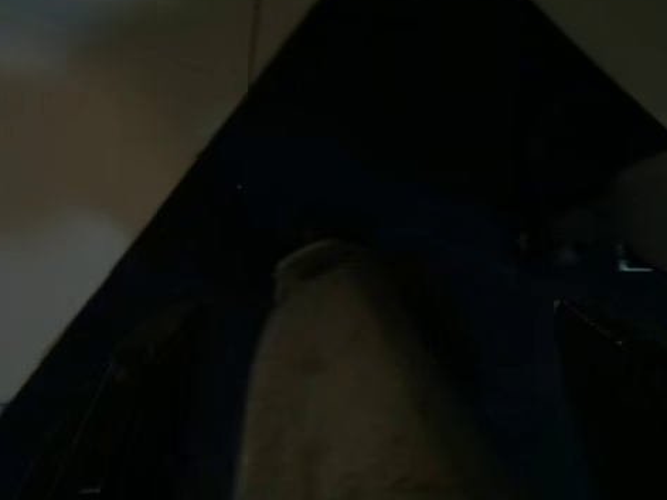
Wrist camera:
Q1. Guess how far the surface at (172, 162) is from the lens.
A1. 0.563 meters

Q2. Tell me if the surface at (81, 405) is farther away than the surface at (30, 367). Answer yes or no.
A2. no

Q3. What's the camera's distance to the surface at (626, 353)?
A3. 0.085 meters

Q4. Is the surface at (237, 184) at a shallower depth than the surface at (122, 380)? Answer yes or no.
A4. no

Q5. What depth does the camera see the surface at (160, 183) at?
A5. 0.565 meters

Q6. how far is the surface at (237, 184) from the surface at (81, 405) in real life
A6. 0.519 meters

